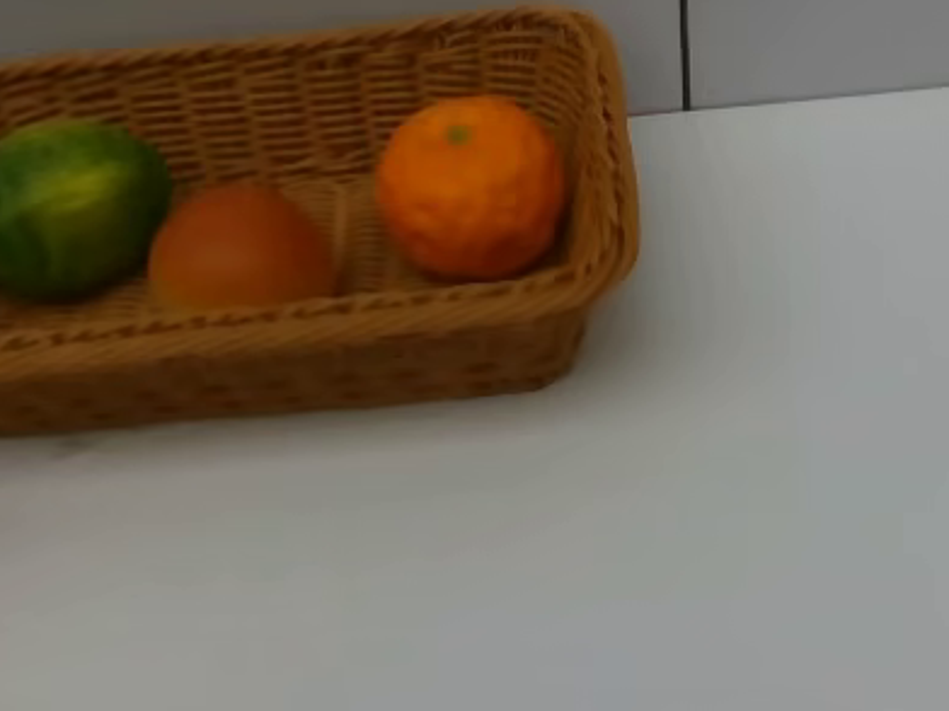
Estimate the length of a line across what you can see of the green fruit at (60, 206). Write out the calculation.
Actual span ≈ 7.1 cm
Opposite edges: (60, 119), (60, 298)
Span in the image = 298 - 119 = 179 px
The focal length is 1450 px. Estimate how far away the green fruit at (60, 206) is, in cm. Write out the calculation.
Distance = focal length × actual span / span in the image = 1450 × 7.1 / 179 = 57.5 cm
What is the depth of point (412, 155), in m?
0.579
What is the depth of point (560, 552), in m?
0.513
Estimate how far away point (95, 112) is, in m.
0.642
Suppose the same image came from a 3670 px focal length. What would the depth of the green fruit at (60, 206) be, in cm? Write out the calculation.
Distance = focal length × actual span / span in the image = 3670 × 7.1 / 179 = 145.6 cm
